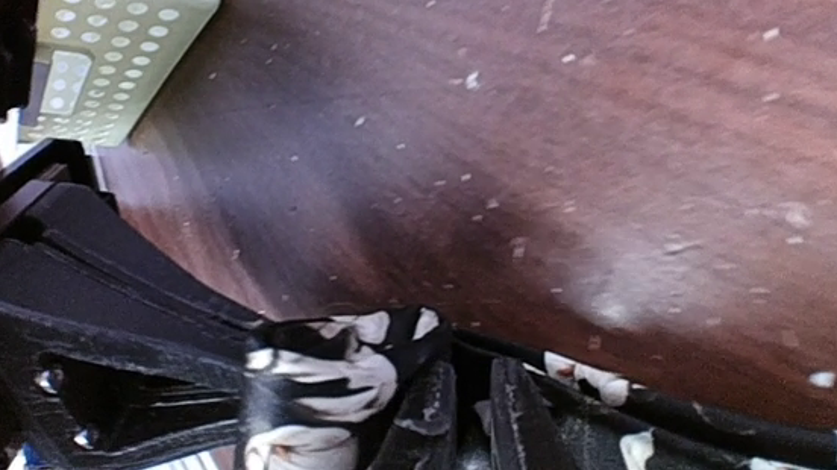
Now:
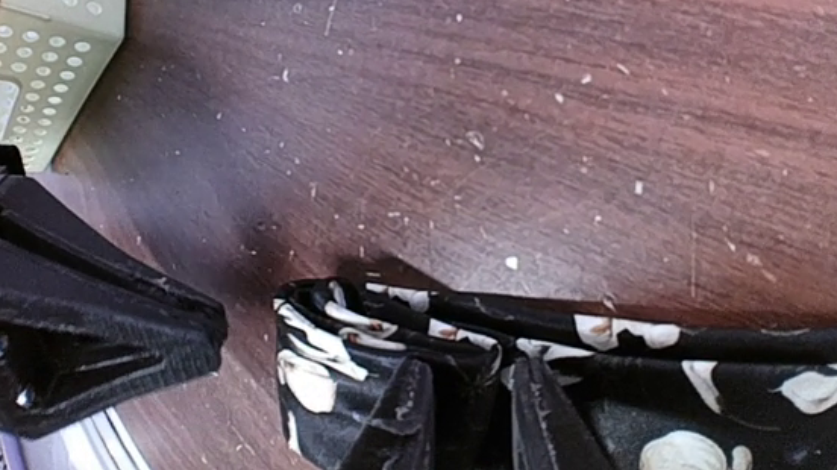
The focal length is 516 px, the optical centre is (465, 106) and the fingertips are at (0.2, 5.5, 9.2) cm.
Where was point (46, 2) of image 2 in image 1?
out of view
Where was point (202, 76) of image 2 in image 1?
[333, 64]
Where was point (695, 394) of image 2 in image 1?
out of view
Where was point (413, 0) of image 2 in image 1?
out of view
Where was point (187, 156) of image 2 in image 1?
[309, 165]
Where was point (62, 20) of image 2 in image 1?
out of view
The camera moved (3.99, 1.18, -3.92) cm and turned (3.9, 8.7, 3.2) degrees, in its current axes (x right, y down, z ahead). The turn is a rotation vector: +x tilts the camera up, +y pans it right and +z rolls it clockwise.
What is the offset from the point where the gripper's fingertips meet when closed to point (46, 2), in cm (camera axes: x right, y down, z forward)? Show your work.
In image 1: out of view, so can't triangulate
Depth by eye ~ 19.5 cm
Right of the camera ~ -21.0 cm
Down from the camera ~ -5.2 cm
Offset = (right, down, depth) - fingertips = (-21.0, -5.2, 19.5) - (0.2, 5.5, 9.2) = (-21.2, -10.7, 10.3) cm
Between the fingers? no
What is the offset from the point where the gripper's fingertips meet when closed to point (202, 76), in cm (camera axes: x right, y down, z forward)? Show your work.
In image 1: (333, 64)
Lens distortion: too large to triangulate
Depth by eye ~ 18.3 cm
Right of the camera ~ -10.2 cm
Down from the camera ~ -1.2 cm
Offset = (right, down, depth) - fingertips = (-10.2, -1.2, 18.3) - (0.2, 5.5, 9.2) = (-10.4, -6.7, 9.1) cm
Between the fingers? no
